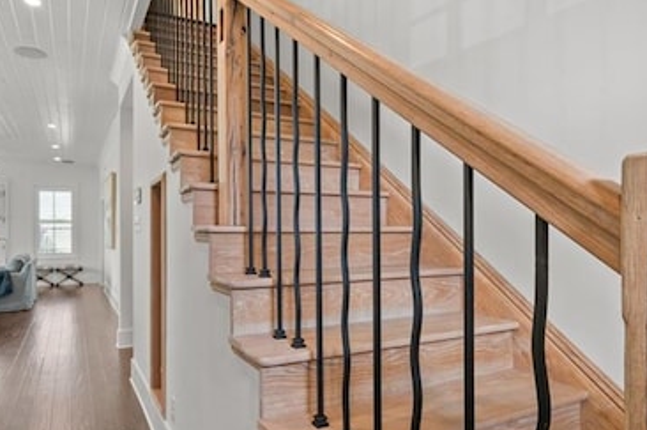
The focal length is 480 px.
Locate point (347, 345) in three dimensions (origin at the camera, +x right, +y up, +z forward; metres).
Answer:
(0.05, -0.30, 1.10)

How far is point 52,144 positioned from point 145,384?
659cm

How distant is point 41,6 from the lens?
125 inches

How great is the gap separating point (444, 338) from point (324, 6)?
227 centimetres

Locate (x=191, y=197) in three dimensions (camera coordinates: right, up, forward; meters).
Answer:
(-0.51, 0.06, 1.83)

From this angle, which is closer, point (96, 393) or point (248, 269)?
point (248, 269)

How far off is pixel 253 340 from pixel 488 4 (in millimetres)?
1529

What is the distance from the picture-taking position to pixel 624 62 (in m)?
1.51

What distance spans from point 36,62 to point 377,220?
175 inches

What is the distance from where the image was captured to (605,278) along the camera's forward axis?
1.57 meters

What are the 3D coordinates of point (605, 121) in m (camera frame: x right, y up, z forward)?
(0.88, 0.29, 1.57)

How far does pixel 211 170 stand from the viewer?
2.05 m

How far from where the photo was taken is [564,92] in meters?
1.68

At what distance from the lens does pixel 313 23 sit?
1.19 metres

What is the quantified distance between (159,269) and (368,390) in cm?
197

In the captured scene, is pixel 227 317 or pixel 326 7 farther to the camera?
pixel 326 7

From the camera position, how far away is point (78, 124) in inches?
264

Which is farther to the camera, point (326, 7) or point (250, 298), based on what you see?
point (326, 7)

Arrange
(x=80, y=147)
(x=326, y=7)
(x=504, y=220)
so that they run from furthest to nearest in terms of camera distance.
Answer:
1. (x=80, y=147)
2. (x=326, y=7)
3. (x=504, y=220)

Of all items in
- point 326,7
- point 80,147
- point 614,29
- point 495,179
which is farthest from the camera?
point 80,147

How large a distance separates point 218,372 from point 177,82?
5.60 ft

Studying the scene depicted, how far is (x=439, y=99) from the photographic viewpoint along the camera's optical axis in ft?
2.65

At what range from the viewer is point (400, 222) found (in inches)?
91.3
